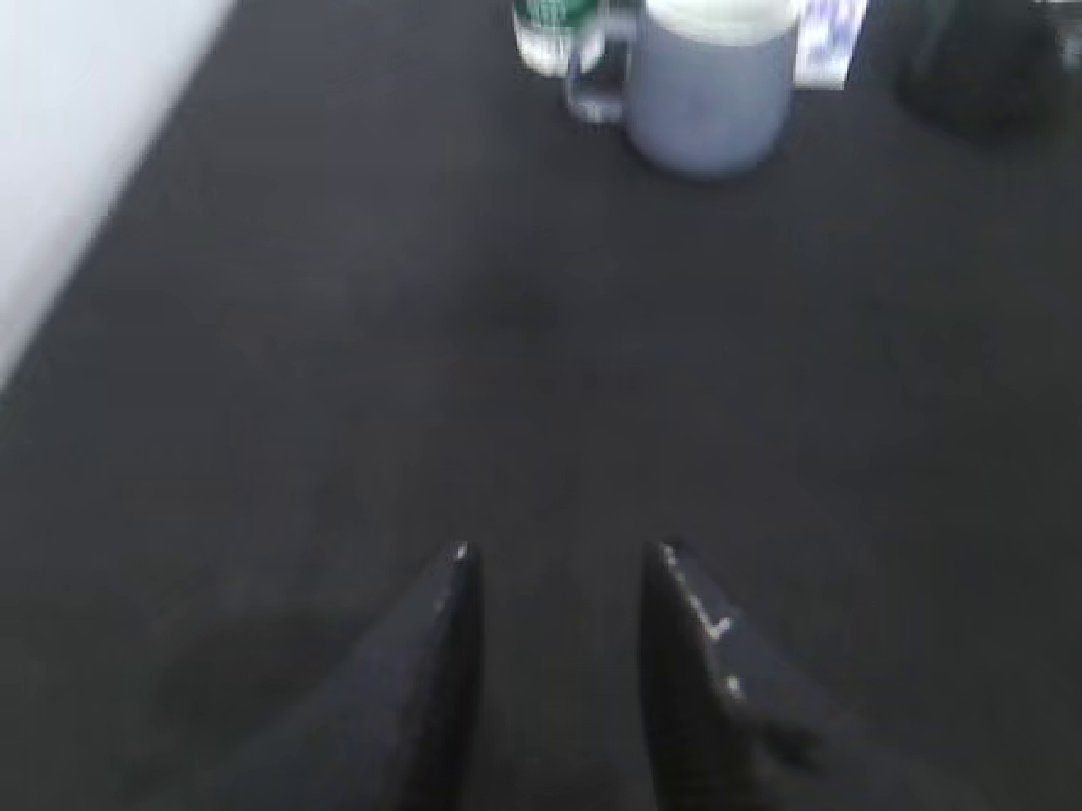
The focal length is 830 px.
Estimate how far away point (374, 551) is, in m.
0.31
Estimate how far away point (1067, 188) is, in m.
0.45
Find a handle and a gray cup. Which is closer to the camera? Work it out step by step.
Handle: at (592, 105), depth ≈ 49.8 cm
Gray cup: at (700, 105), depth ≈ 42.4 cm
Comparison: 42.4 < 49.8
Closer to the camera: gray cup
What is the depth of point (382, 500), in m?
0.33
